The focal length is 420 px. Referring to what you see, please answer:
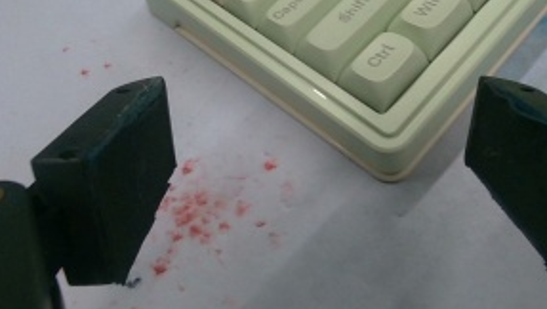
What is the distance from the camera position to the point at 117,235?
8.0 cm

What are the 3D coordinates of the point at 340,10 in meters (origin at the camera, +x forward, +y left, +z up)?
(0.130, -0.022, 0.046)

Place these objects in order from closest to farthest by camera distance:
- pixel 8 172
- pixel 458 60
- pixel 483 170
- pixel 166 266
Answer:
pixel 483 170 → pixel 458 60 → pixel 166 266 → pixel 8 172

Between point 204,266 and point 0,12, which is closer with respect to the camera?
point 204,266

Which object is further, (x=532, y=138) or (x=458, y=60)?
(x=458, y=60)

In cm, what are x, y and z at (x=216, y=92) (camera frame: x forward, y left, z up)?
(17.0, 2.3, 2.5)

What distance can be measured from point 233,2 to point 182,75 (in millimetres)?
46

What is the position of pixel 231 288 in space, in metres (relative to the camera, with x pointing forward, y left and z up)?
(0.133, 0.013, -0.042)

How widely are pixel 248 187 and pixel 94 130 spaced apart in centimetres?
7.2

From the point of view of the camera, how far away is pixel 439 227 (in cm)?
12.2

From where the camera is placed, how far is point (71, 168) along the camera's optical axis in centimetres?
7.2

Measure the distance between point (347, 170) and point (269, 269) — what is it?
0.133 feet

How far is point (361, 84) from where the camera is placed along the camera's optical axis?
0.391ft

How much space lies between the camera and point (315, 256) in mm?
129

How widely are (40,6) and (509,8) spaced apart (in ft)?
0.769

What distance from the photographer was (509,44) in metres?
0.129

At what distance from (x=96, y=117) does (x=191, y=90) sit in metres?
0.089

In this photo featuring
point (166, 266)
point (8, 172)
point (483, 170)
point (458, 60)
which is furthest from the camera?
point (8, 172)

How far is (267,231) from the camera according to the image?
0.137 metres

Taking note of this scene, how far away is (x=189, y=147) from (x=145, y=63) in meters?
0.054

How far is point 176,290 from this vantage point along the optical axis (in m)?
0.138

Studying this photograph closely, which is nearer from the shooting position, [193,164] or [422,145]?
[422,145]

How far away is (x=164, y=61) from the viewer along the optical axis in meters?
0.186
